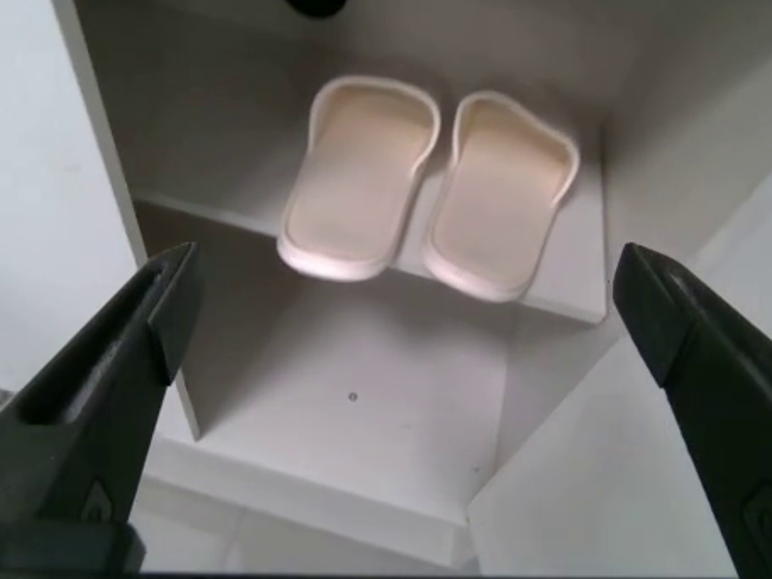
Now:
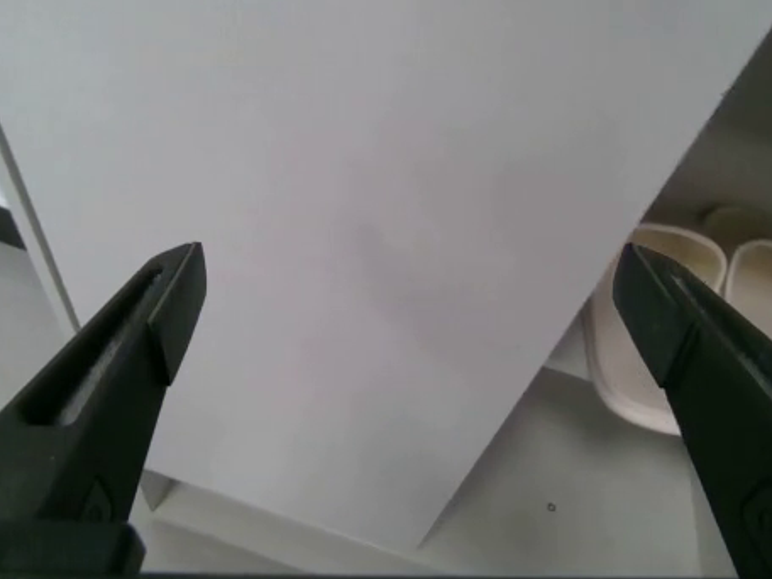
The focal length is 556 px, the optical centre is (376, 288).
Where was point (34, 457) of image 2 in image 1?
on the gripper
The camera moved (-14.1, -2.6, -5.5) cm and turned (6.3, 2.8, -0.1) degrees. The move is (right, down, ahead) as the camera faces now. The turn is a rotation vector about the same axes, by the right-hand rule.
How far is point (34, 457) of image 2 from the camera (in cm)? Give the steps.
Match in image 1: it moves with the camera, so can't triangulate
Depth ≈ 6.7 cm
